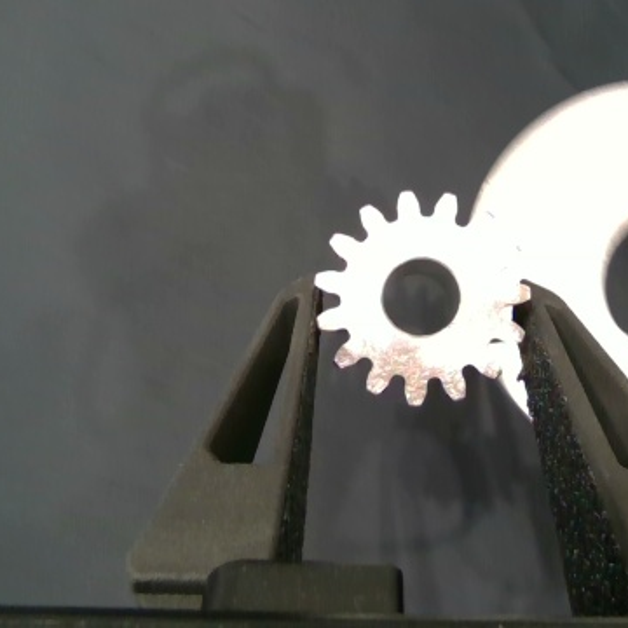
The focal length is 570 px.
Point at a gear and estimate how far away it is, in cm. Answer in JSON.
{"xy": [426, 358], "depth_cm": 10.6}
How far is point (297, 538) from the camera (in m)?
0.081
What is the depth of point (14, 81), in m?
0.208
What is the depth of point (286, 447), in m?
0.077
